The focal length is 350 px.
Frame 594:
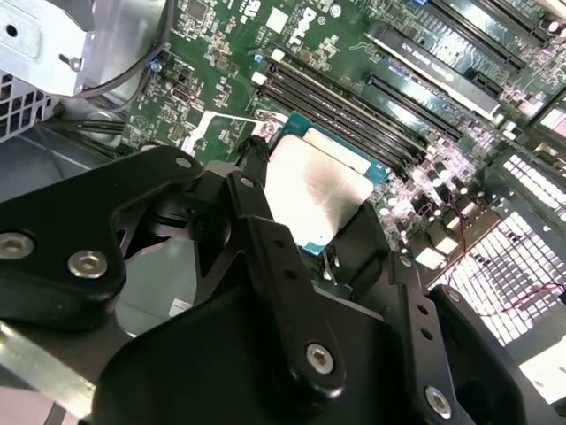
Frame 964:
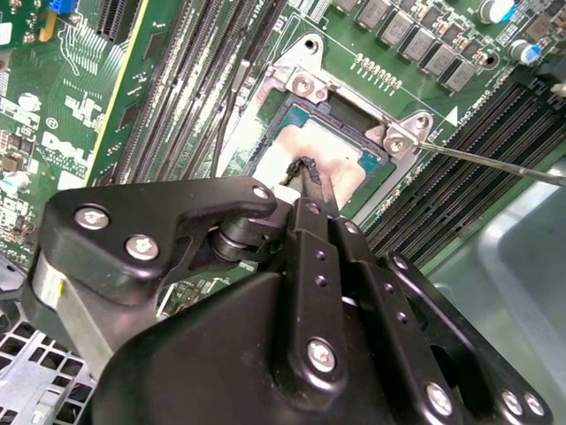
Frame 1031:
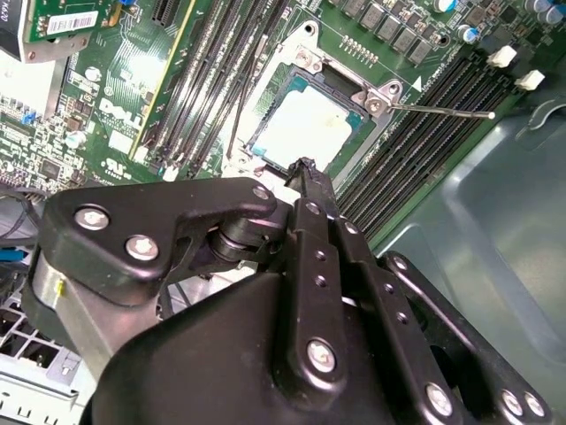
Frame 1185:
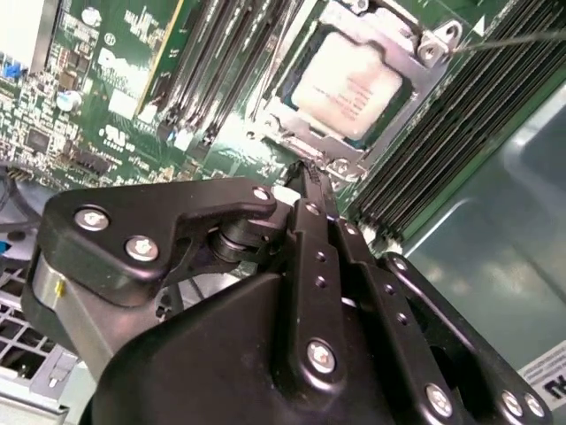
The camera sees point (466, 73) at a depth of seventeen centimetres.
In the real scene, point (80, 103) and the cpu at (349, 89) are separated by fourteen centimetres, point to point.
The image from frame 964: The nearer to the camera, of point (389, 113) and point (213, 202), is point (213, 202).
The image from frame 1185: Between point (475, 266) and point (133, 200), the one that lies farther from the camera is point (475, 266).
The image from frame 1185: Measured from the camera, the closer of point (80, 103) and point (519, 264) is point (519, 264).
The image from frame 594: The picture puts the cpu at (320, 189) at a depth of fifteen centimetres.
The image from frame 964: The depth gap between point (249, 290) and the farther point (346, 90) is six centimetres.
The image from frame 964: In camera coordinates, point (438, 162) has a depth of fifteen centimetres.
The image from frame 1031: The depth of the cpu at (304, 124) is twenty centimetres.
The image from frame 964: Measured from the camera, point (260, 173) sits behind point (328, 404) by ten centimetres.
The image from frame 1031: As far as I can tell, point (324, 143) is twenty-one centimetres from the camera.
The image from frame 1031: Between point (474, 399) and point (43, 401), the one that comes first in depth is point (474, 399).
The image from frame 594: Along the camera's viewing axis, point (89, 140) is thirty-two centimetres out.
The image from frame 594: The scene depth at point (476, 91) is twenty centimetres.
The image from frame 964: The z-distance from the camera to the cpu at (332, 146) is fifteen centimetres.
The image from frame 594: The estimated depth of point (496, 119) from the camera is twenty-two centimetres.
